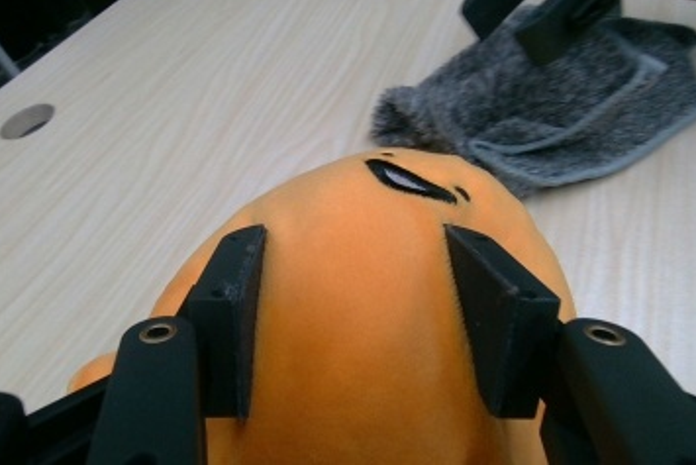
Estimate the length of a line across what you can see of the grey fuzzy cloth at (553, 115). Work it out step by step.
Actual size ≈ 9.4 cm
Edge pixels: (500, 28), (591, 177)
Size in the image = √((591 - 500)² + (177 - 28)²) = 175 px
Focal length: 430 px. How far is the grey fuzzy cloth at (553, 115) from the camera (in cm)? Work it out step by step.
Distance = focal length × actual size / size in the image = 430 × 9.4 / 175 = 23.1 cm
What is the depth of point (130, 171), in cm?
30.6
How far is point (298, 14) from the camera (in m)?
0.410
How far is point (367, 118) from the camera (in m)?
0.296
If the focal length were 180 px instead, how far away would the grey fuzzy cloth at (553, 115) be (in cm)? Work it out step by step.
Distance = focal length × actual size / size in the image = 180 × 9.4 / 175 = 9.7 cm
